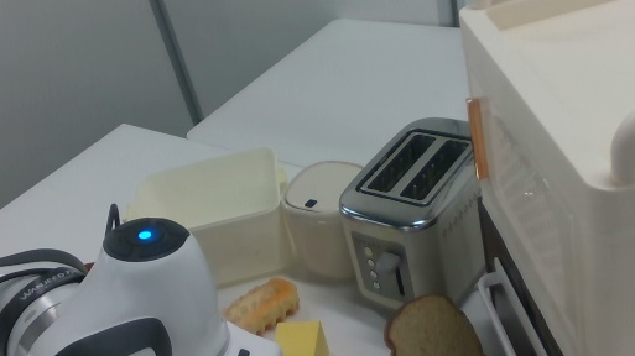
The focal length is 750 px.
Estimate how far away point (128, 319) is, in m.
0.608
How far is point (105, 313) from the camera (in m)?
0.601
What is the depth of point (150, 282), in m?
0.609
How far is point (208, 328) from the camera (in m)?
0.669
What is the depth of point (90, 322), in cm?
59.7
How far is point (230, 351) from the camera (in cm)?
69.9
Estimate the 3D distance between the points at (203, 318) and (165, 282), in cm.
6.0
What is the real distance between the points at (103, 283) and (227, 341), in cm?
14.6
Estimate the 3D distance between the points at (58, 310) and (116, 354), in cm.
6.2
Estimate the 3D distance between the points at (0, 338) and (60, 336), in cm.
8.2
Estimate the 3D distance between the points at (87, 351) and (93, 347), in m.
0.005
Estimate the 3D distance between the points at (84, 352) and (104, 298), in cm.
4.4
